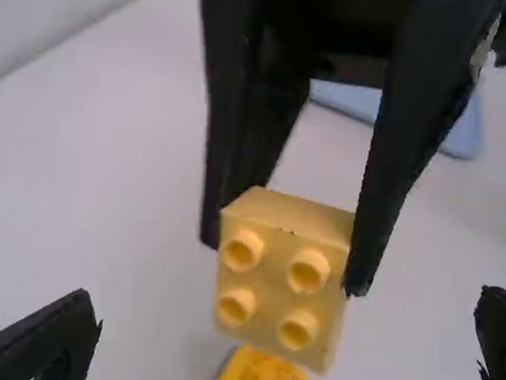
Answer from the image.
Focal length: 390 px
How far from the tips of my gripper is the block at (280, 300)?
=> 0.4 cm
